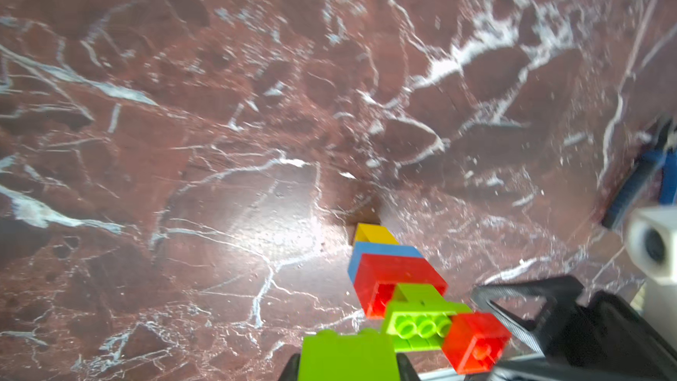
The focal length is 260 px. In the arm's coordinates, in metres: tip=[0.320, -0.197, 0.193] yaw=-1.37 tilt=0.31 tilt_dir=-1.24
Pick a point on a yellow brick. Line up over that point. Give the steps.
Yellow brick: pixel (370, 233)
Where the gripper would land: (348, 363)
Offset right in the image ≈ 0.071 m
Offset up in the image ≈ -0.037 m (measured parallel to the ground, though from here the point appears above the landing spot)
Image right, in the arm's axes = (cos(yaw), sin(yaw)) = (cos(-1.37), sin(-1.37)) = (0.199, -0.980)
Image up, in the arm's axes = (-sin(yaw), cos(yaw)) = (0.980, 0.199)
Move = offset right × image right + offset up × image up = 0.071 × (0.199, -0.980) + (-0.037) × (0.980, 0.199) = (-0.022, -0.077) m
Target = tip + move = (0.320, -0.197) + (-0.022, -0.077) = (0.298, -0.274) m
Distance to move = √((-0.022)² + (-0.077)²) = 0.080 m
Lined up before the move (within 0.02 m)? 0.080 ≥ 0.02, so no
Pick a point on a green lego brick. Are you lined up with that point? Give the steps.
Green lego brick: pixel (349, 374)
Where the gripper would land: (348, 363)
Offset right in the image ≈ -0.004 m
Offset up in the image ≈ 0.012 m (measured parallel to the ground, though from here the point appears below the landing spot)
Image right, in the arm's axes = (cos(yaw), sin(yaw)) = (cos(-1.37), sin(-1.37)) = (0.199, -0.980)
Image up, in the arm's axes = (-sin(yaw), cos(yaw)) = (0.980, 0.199)
Move = offset right × image right + offset up × image up = -0.004 × (0.199, -0.980) + 0.012 × (0.980, 0.199) = (0.011, 0.006) m
Target = tip + move = (0.320, -0.197) + (0.011, 0.006) = (0.331, -0.191) m
Distance to move = √(0.011² + 0.006²) = 0.013 m
Lined up (within 0.02 m)? 0.013 < 0.02, so yes
